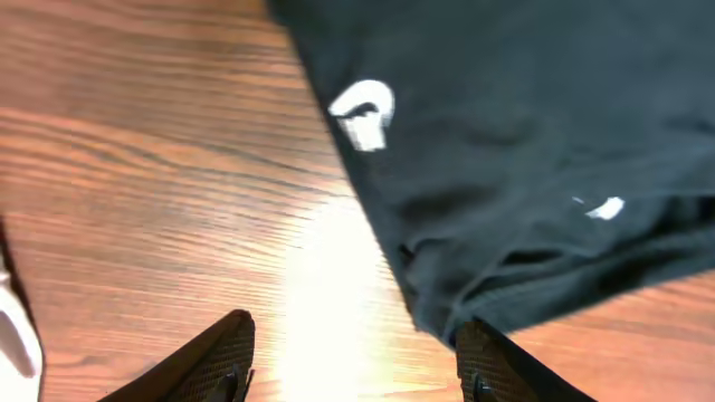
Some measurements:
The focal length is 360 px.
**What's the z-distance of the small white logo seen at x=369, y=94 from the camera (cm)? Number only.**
15.7

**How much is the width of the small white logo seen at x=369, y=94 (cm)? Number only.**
2.6

